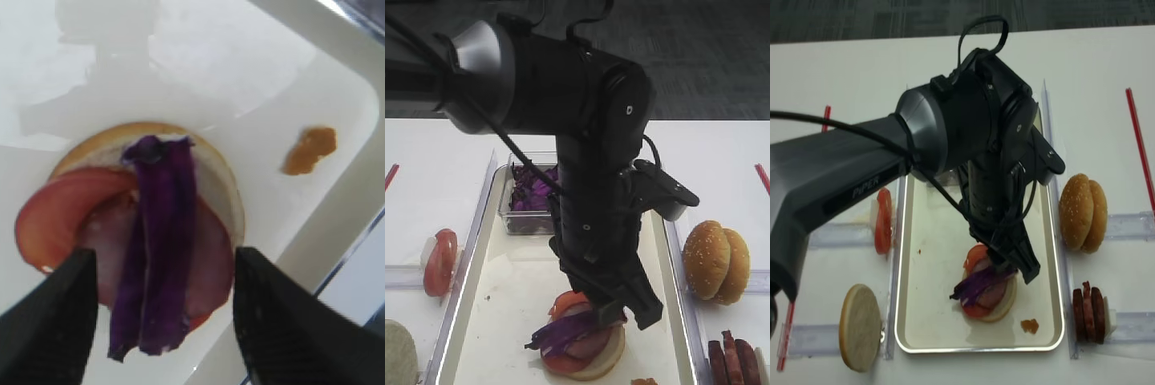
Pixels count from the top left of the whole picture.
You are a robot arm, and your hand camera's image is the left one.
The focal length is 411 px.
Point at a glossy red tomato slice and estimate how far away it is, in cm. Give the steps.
Pixel: (57, 223)
Edge pixels: (19, 252), (116, 170)
Apparent size = √((116 − 19)² + (252 − 170)²) = 127 px
Physical size ≈ 5.3 cm
Depth = focal length × physical size / apparent size = 411 × 5.3 / 127 = 17.2 cm
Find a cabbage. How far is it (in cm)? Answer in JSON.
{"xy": [158, 252], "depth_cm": 14.2}
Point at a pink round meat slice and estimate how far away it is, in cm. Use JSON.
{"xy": [209, 262], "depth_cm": 15.9}
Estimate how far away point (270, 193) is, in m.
0.19
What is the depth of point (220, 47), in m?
0.16
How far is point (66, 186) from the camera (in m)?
0.16
